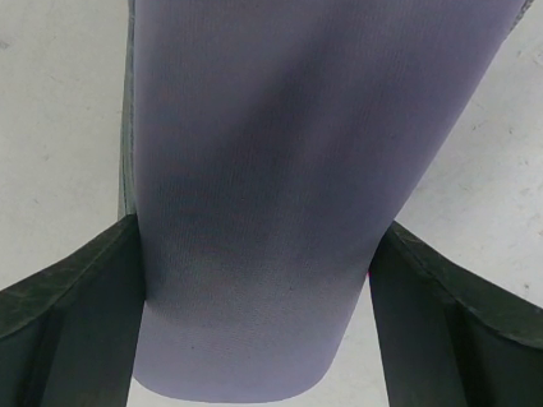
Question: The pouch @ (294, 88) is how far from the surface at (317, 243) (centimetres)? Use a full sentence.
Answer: The straight-line distance between the surface at (317, 243) and the pouch @ (294, 88) is 3.9 cm.

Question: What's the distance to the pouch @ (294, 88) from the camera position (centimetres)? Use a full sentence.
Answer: The estimated depth of the pouch @ (294, 88) from the camera is 9.8 cm.

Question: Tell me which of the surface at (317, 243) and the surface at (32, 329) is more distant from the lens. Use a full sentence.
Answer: When the surface at (317, 243) and the surface at (32, 329) are compared by camera distance, the farther is the surface at (317, 243).

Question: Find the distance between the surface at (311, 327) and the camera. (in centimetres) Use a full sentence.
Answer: The camera sees the surface at (311, 327) at a depth of 14.6 cm.

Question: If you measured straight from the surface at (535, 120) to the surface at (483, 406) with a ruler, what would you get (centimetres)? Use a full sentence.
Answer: The estimated distance from the surface at (483, 406) to the surface at (535, 120) is 10.9 cm.

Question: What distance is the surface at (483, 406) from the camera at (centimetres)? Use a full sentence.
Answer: From the lens, the surface at (483, 406) is about 7.4 cm away.

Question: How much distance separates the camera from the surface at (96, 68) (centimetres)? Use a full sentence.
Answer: Looking through the camera, the surface at (96, 68) is about 15.8 cm away.

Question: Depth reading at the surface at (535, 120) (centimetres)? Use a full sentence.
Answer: Measured from the camera, the surface at (535, 120) is 15.8 cm away.

